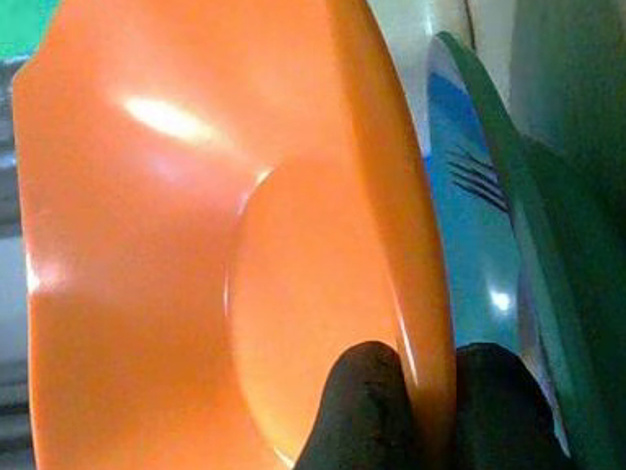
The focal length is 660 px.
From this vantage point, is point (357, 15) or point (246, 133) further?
point (246, 133)

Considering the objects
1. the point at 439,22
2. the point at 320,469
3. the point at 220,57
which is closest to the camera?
the point at 320,469

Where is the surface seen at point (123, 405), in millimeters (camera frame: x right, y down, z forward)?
(-63, 57, 219)

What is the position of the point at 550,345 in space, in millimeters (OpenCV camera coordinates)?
(32, 15, 86)

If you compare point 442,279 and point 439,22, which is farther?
point 439,22

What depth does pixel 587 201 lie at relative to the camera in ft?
0.399

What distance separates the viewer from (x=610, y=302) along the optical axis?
10.6 cm

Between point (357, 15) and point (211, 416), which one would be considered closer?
point (357, 15)

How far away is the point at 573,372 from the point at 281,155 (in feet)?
0.344

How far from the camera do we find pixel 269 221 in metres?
0.180

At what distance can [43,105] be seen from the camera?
0.210 meters

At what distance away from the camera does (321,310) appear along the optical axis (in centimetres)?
16.0

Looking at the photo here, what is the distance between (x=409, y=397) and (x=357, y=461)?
12 mm

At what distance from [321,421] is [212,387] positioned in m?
0.142

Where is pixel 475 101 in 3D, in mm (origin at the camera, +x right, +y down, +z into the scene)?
(31, -25, 123)

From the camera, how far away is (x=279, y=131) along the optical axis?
16.7 cm

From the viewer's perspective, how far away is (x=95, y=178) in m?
0.213

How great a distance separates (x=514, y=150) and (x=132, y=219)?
13.9 cm

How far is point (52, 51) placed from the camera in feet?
0.669

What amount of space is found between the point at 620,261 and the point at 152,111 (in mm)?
137

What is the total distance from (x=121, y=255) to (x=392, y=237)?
15.8 cm

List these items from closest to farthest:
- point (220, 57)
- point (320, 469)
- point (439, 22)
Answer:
point (320, 469)
point (220, 57)
point (439, 22)

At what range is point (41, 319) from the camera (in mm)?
228
